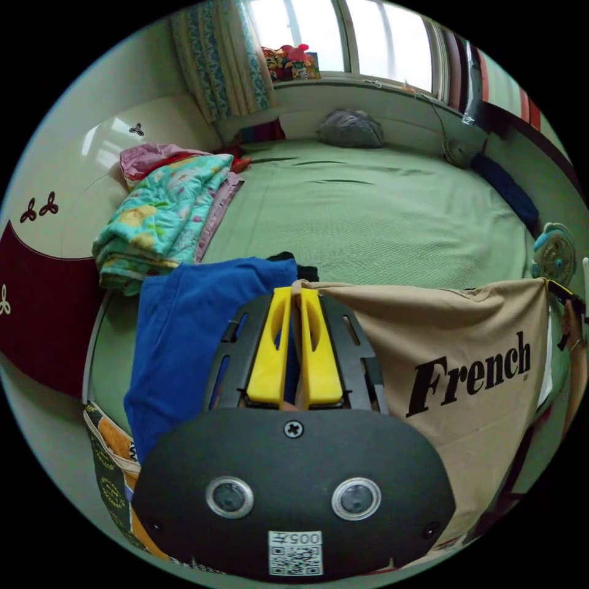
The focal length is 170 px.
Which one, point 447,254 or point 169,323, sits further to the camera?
point 447,254

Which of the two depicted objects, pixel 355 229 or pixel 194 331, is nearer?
pixel 194 331

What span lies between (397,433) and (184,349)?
22.9 cm

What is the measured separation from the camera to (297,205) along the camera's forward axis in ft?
1.67

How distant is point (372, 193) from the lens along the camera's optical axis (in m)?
0.51

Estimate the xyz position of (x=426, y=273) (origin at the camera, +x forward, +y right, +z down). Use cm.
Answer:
(33.8, 30.5, -5.7)

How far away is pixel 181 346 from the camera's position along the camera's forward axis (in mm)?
186

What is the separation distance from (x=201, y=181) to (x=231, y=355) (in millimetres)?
557

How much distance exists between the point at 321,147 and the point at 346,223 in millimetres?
782

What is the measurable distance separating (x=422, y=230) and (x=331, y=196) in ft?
1.02

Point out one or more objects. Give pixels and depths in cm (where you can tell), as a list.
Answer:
- dark yellow t-shirt (467, 343)
- grey pillow (350, 129)
- blue garment (190, 343): 19.0 cm
- green bed (374, 215): 44.8 cm

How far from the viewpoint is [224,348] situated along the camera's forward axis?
0.08 meters

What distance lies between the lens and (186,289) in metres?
0.22

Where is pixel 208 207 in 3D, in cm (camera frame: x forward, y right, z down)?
(44.2, -27.0, -27.5)

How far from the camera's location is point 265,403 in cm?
6.2

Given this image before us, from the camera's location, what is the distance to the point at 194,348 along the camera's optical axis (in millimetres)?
189

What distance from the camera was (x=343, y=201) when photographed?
0.49 metres

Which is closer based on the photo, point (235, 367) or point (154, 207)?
point (235, 367)
